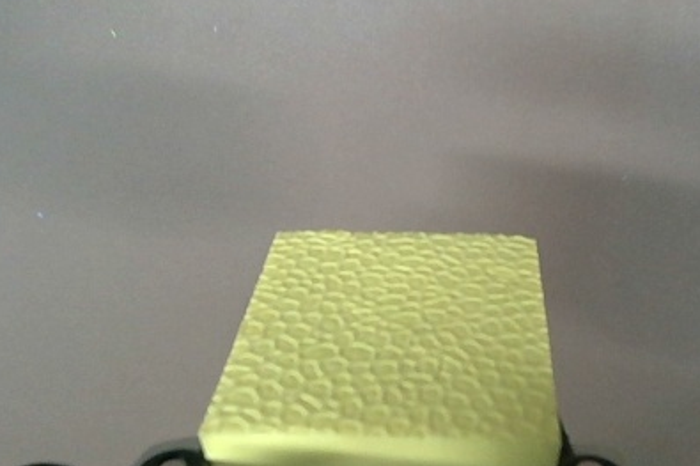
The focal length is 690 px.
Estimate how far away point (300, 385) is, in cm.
12.0
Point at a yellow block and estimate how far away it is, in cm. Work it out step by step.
Position in the image: (380, 431)
Endpoints: (210, 409), (555, 409)
Span in pixels = 555 - 210 = 345 px
True span ≈ 5.9 cm
Distance from the camera = focal length × true span / span in pixels = 690 × 5.9 / 345 = 11.8 cm
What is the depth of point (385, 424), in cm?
11.3
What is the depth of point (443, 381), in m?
0.121
